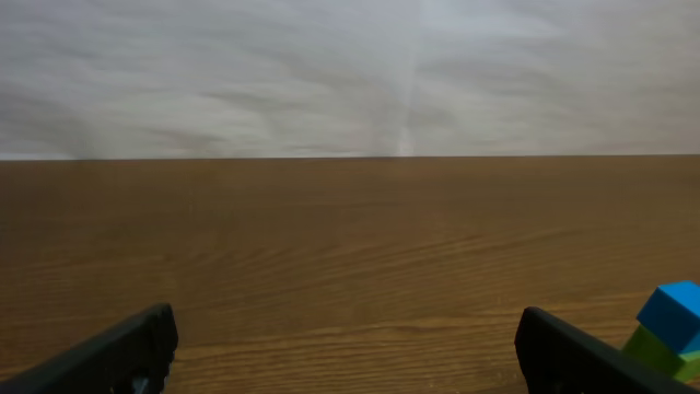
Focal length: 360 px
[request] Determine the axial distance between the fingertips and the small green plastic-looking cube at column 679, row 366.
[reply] ~86 millimetres
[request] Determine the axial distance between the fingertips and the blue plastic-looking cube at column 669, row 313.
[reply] ~100 millimetres
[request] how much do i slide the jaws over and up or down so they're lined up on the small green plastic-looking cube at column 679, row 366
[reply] 196 millimetres to the right, 109 millimetres down
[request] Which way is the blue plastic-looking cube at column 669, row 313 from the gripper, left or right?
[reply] right
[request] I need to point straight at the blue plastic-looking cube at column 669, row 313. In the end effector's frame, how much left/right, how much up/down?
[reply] 191 millimetres to the right, 82 millimetres down
